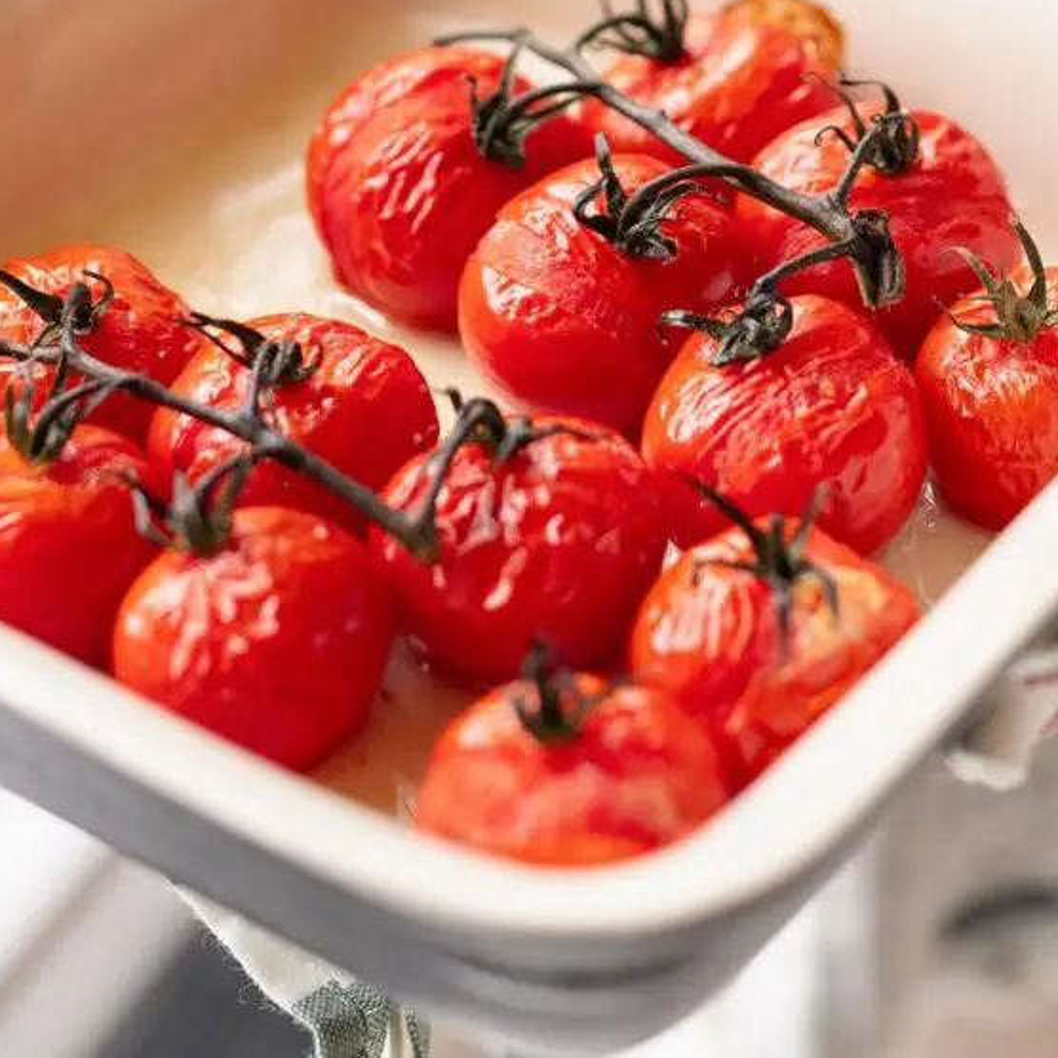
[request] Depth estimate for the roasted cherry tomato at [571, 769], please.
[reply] Seen from the camera, the roasted cherry tomato at [571, 769] lies at a depth of 46.2 centimetres.
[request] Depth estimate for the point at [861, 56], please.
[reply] Seen from the camera, the point at [861, 56] lies at a depth of 59.7 centimetres.
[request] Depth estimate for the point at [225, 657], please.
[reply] Seen from the camera, the point at [225, 657] lies at a depth of 47.9 centimetres.
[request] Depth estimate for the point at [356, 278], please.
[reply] Seen from the camera, the point at [356, 278] lies at a depth of 56.1 centimetres.
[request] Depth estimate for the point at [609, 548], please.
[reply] Seen from the camera, the point at [609, 548] lies at a depth of 49.5 centimetres.
